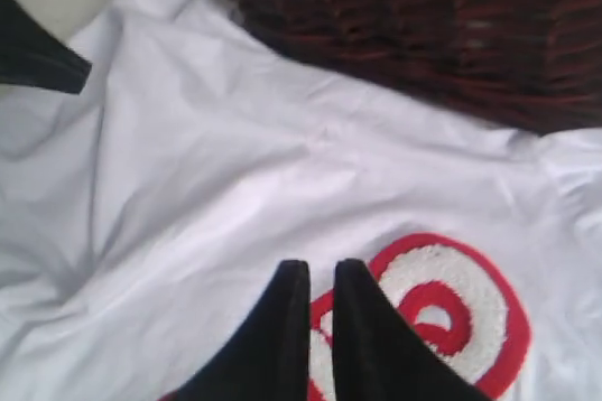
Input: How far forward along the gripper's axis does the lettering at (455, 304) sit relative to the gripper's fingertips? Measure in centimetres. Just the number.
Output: 13.3
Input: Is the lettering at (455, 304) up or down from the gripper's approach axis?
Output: down
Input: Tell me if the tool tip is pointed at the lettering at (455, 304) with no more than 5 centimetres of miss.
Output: no
